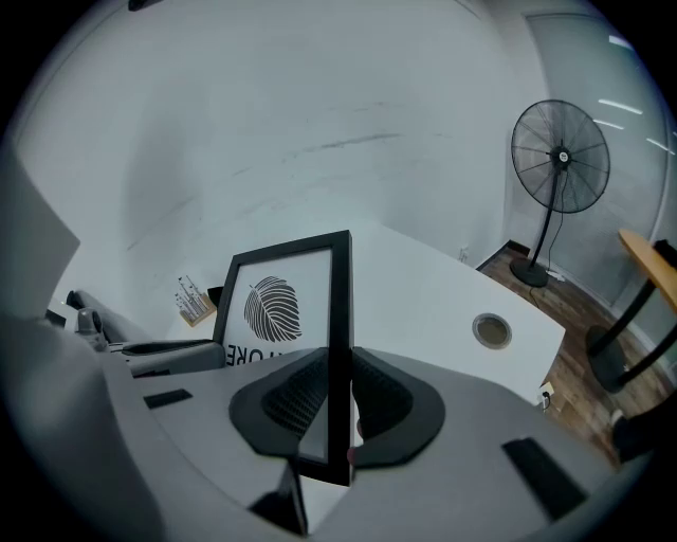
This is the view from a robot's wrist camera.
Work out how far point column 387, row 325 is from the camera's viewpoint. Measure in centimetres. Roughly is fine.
Approximately 26cm.
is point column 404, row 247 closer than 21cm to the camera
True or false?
False.
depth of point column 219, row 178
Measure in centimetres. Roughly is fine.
Maybe 34cm.
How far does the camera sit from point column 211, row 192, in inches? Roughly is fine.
That's 14in.
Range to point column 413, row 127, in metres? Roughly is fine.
About 0.45m.
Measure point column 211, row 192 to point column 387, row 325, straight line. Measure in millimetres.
Estimated: 548mm.
